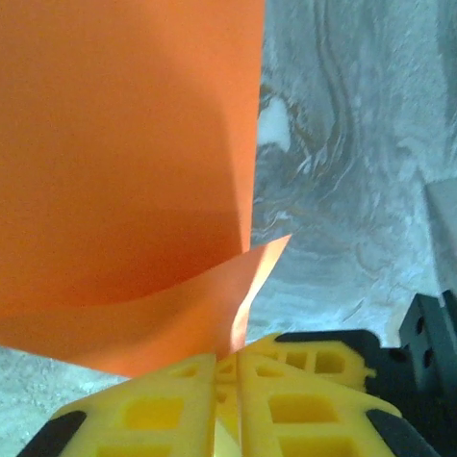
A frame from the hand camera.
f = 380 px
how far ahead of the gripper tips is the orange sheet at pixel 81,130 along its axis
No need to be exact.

Roughly 2 cm.

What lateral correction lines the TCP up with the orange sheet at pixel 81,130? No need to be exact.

3 cm left.

